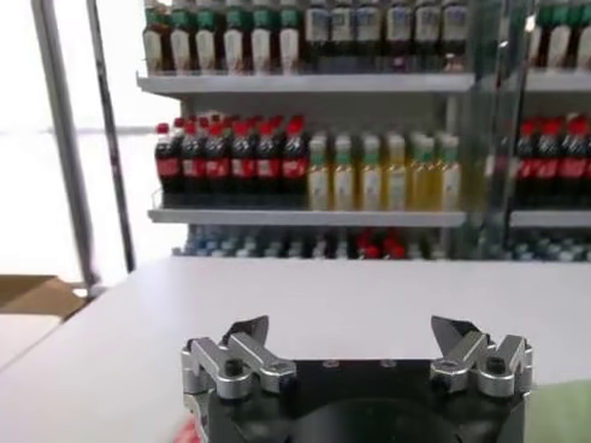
**Question:** Depth difference? the spot at pixel 193,236 vs. the spot at pixel 479,167.
Options: 75.7 centimetres | 40.0 centimetres
**Answer:** 40.0 centimetres

**Question:** Depth estimate for the spot at pixel 164,272, please.
Options: 18.2 centimetres | 55.5 centimetres | 38.3 centimetres | 26.4 centimetres
**Answer:** 55.5 centimetres

**Question:** what's the real distance the spot at pixel 323,37 to the spot at pixel 397,86
Options: 11.4 centimetres | 23.3 centimetres | 47.4 centimetres
**Answer:** 23.3 centimetres

**Question:** Work out whether the spot at pixel 183,96 or the spot at pixel 323,37 is the more distant one.
Options: the spot at pixel 183,96 | the spot at pixel 323,37
**Answer:** the spot at pixel 183,96

